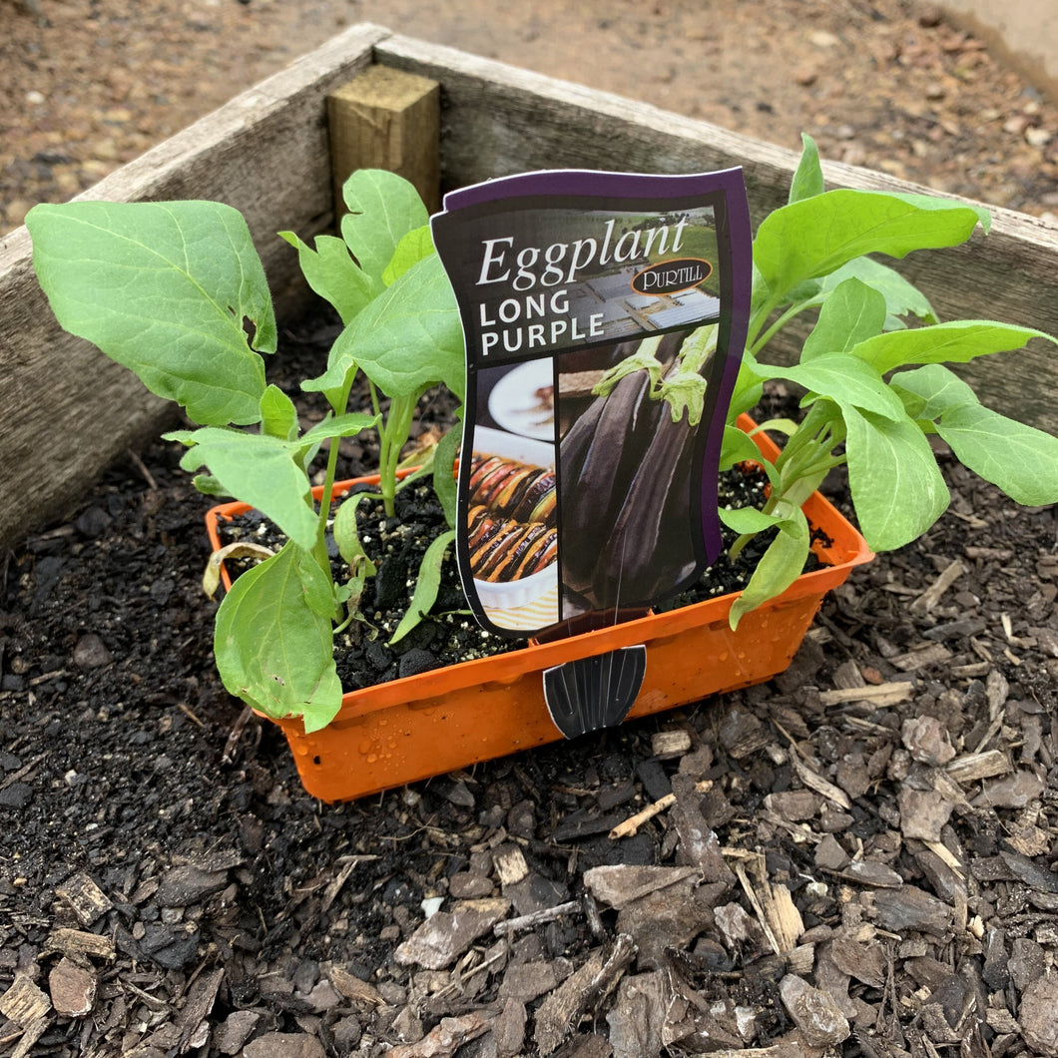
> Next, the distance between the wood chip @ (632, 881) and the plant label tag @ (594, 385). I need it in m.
0.120 metres
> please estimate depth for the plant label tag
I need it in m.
0.307 metres
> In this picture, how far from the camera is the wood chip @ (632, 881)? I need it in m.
0.349 metres
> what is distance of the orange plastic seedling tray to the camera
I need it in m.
0.346 metres
